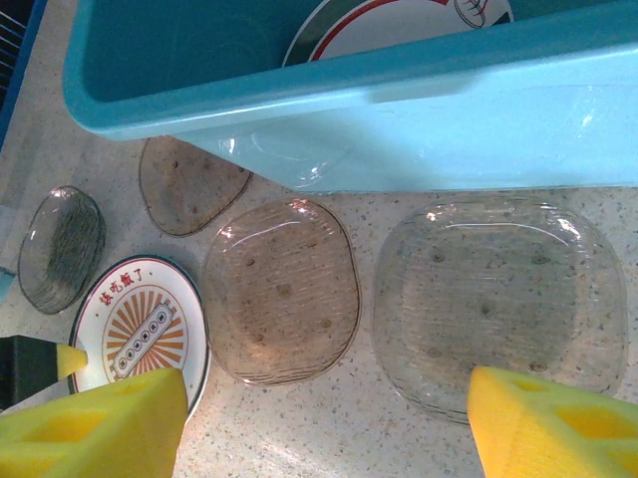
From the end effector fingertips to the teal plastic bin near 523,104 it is 4.6 inches.
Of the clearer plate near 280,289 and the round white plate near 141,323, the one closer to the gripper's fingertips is the clearer plate.
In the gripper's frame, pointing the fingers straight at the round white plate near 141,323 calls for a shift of 7.2 inches to the left and 6.8 inches down.
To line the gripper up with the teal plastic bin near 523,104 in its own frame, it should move 2.7 inches to the right and 2.2 inches up.
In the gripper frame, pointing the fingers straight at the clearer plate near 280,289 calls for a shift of 1.4 inches to the left and 4.2 inches down.
